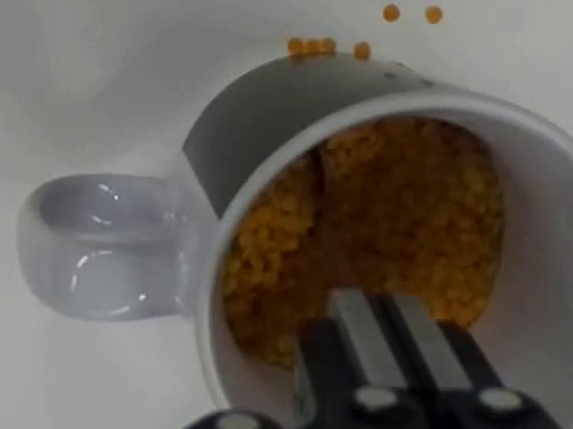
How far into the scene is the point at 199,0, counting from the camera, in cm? About 27.6 centimeters
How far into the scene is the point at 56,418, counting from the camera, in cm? About 30.1 centimeters
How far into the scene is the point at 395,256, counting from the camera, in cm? About 26.4 centimeters
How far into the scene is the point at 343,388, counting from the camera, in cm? About 14.4 centimeters
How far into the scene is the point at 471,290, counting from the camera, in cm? About 26.5 centimeters
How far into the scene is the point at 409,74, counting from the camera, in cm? About 27.4 centimeters
